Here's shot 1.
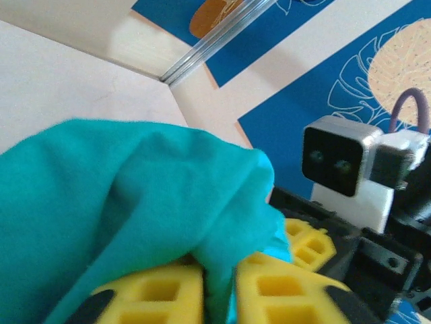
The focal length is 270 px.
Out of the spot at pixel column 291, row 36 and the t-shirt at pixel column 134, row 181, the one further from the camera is the spot at pixel column 291, row 36.
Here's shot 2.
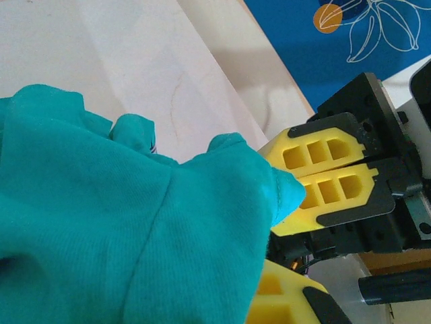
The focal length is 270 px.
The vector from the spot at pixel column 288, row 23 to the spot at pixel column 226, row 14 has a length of 159 millimeters.
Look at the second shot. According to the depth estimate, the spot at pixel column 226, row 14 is 677 millimeters from the camera.
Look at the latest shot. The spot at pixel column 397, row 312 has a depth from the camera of 845 millimeters.
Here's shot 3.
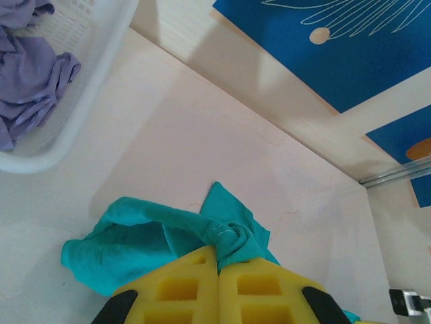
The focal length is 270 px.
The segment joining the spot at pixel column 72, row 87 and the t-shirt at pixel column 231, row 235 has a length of 300 millimeters.
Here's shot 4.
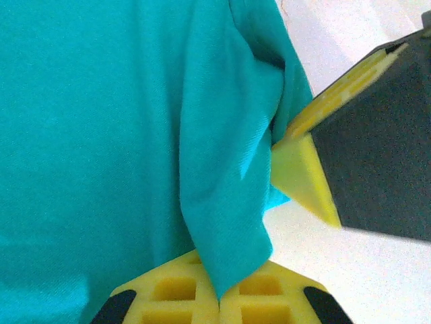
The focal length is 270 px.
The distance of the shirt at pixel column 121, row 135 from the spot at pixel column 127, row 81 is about 27 millimeters.
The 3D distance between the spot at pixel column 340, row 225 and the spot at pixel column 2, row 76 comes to 129 millimeters.
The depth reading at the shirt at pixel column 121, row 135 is 110 millimeters.
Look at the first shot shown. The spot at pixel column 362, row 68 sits 625 millimeters from the camera.
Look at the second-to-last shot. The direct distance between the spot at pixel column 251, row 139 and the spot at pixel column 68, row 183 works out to 386 millimeters.
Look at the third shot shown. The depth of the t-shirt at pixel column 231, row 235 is 84 millimeters.
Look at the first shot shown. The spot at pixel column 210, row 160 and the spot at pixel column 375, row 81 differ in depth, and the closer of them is the spot at pixel column 210, row 160.
